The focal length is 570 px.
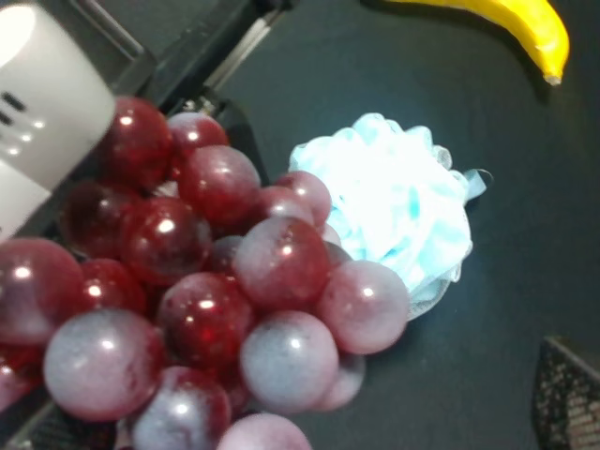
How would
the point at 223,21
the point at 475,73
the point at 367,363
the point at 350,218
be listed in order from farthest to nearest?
1. the point at 475,73
2. the point at 367,363
3. the point at 350,218
4. the point at 223,21

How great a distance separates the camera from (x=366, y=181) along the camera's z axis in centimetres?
35.9

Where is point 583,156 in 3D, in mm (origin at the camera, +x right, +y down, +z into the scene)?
(245, -61, 503)

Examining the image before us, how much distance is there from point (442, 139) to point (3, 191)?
424 millimetres

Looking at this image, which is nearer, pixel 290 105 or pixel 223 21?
pixel 223 21

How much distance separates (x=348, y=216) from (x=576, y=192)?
0.252 meters

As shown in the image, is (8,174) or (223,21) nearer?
(8,174)

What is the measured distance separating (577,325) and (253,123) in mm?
314

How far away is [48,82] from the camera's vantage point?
0.328 feet

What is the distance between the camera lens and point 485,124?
493 mm

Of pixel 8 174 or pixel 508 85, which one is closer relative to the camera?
pixel 8 174

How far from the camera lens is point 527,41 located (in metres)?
0.496

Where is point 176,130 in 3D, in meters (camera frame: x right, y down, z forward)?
(-0.033, -0.026, 0.153)

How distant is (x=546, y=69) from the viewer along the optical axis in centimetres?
48.7

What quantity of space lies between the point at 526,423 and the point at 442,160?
22.3 centimetres

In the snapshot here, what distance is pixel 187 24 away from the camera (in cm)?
45.9

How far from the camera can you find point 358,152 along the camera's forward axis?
0.371 meters

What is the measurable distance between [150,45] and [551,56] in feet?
1.082

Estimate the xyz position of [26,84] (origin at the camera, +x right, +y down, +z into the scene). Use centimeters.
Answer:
(-4.7, -2.4, 9.8)

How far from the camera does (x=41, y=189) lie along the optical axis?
0.107 meters

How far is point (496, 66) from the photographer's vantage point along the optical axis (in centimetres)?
50.4

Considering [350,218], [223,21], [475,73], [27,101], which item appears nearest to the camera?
[27,101]

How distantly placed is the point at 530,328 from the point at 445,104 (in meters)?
0.199
